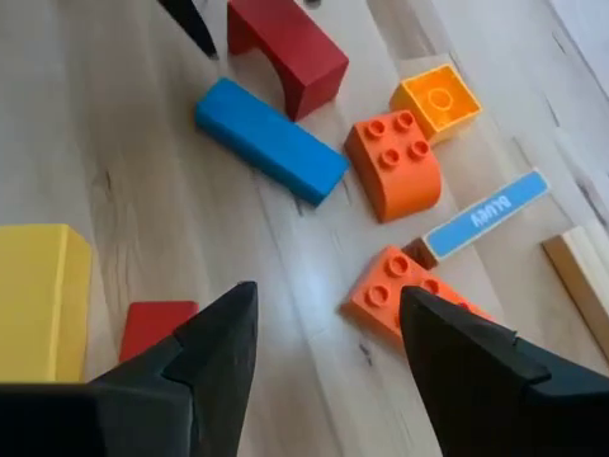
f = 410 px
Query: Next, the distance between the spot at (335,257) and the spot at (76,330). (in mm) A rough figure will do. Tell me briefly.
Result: About 112 mm, straight-line.
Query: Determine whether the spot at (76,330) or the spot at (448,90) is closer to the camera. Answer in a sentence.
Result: I'd say the spot at (76,330).
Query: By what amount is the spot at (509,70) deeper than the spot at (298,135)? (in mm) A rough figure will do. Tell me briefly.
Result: Just about 57 mm.
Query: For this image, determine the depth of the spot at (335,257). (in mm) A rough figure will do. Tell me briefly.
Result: 195 mm.
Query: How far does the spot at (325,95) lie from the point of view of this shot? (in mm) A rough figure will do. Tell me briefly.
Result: About 214 mm from the camera.
